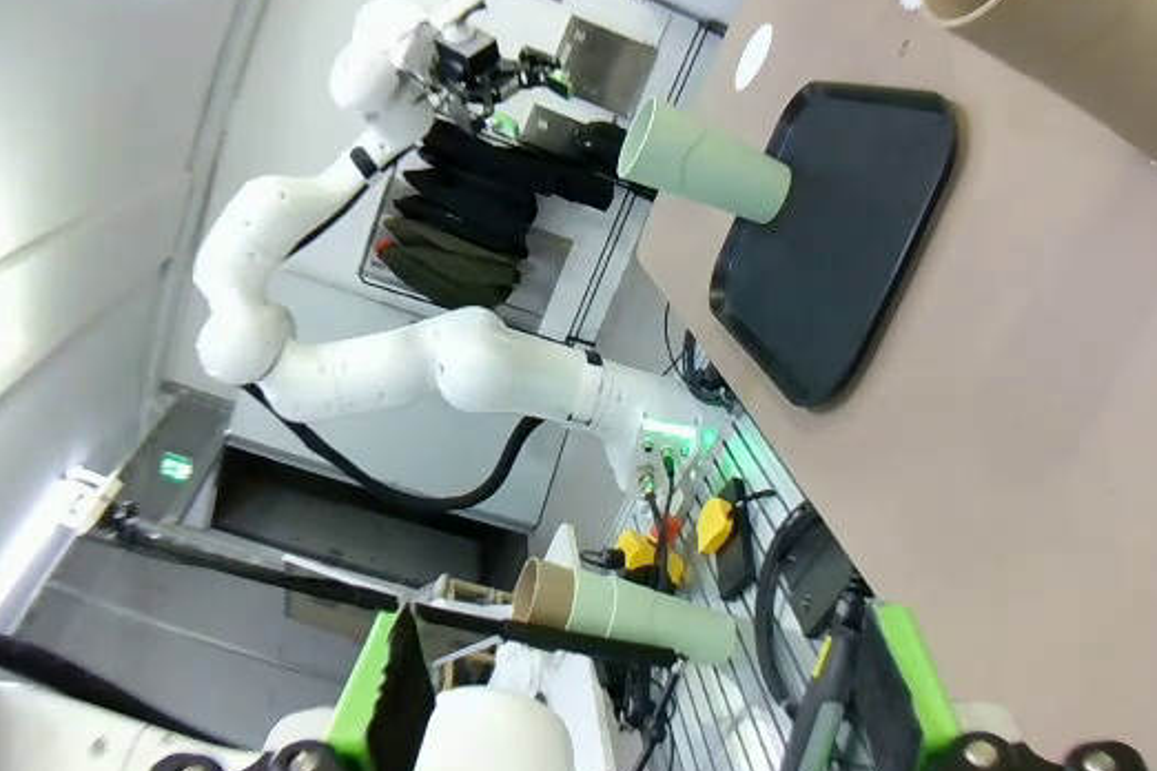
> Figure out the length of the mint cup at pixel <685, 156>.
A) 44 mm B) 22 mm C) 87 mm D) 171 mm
D
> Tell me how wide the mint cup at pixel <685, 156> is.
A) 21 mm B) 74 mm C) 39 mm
B
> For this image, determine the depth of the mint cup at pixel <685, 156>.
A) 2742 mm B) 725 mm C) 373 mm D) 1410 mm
B
